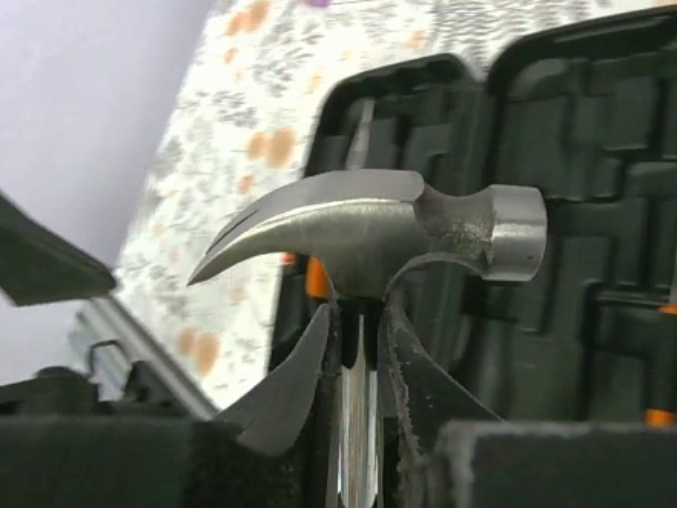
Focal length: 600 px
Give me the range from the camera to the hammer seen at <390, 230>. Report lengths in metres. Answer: Around 0.120 m
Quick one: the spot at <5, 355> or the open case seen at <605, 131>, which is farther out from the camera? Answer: The spot at <5, 355>
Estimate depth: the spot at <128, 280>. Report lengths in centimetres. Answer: Around 71.6 cm
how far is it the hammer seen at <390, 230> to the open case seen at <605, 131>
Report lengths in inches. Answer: Around 9.1 in
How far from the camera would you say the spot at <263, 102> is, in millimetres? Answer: Around 585 mm
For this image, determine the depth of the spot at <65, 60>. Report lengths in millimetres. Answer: Around 696 mm
